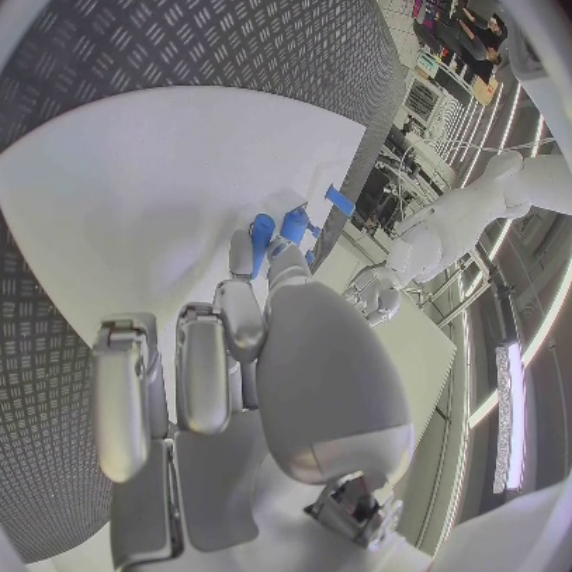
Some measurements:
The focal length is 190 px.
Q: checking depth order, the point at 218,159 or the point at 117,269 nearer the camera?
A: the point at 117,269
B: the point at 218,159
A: A: the point at 117,269
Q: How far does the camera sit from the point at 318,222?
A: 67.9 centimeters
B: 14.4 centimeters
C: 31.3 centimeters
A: C: 31.3 centimeters
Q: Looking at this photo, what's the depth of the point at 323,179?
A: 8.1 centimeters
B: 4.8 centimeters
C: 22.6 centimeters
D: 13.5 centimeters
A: C: 22.6 centimeters
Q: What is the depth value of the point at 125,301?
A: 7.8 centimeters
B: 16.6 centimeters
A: A: 7.8 centimeters
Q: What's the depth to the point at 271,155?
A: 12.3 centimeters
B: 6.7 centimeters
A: A: 12.3 centimeters
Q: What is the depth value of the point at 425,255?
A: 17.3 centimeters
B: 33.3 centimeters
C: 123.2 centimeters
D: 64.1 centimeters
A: B: 33.3 centimeters
